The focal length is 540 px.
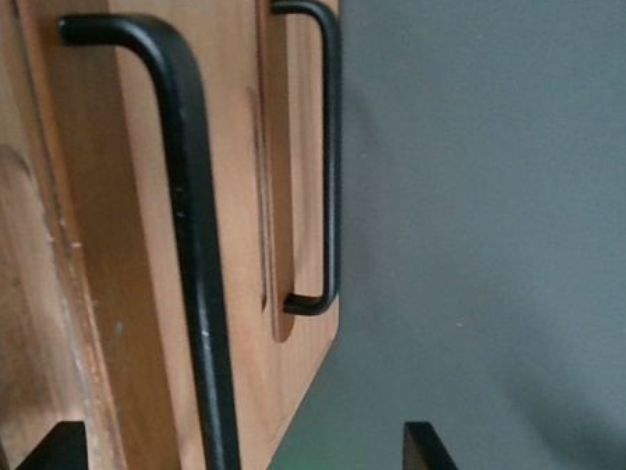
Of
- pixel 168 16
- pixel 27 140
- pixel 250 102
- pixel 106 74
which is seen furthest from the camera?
pixel 250 102

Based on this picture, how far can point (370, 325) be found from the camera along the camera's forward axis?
1.554 ft

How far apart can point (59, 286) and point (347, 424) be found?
0.432 m

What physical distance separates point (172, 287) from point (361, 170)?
26.1cm

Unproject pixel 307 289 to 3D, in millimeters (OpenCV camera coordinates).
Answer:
(-4, 37, 365)

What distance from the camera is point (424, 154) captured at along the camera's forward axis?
1.317 feet

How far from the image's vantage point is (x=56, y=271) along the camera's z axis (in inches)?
5.54

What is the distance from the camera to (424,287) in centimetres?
44.2

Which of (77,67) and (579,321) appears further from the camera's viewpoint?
(579,321)

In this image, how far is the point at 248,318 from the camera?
0.275 meters

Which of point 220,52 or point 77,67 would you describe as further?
point 220,52

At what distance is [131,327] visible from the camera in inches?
6.48

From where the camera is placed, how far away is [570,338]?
1.368ft

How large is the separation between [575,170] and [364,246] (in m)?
0.161

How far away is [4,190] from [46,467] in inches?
2.65

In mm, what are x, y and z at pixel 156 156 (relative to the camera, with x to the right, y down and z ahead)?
(-51, -26, 173)

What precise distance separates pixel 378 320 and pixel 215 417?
1.063 ft

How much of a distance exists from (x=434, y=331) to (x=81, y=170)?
36.7 cm

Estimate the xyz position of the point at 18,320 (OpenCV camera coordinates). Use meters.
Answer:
(-0.078, 0.023, 0.136)

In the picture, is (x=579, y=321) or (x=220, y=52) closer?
(x=220, y=52)

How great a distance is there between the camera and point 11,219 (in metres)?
0.131

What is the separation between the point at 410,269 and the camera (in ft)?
1.444

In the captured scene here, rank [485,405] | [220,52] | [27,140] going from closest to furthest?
[27,140]
[220,52]
[485,405]
